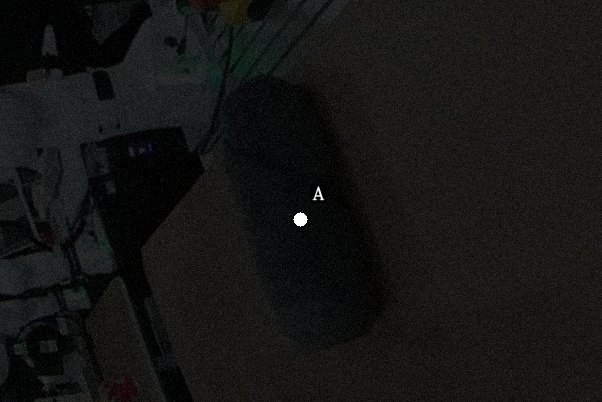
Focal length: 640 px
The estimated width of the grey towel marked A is 7.9 centimeters.
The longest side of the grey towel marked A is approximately 20.2 centimeters.
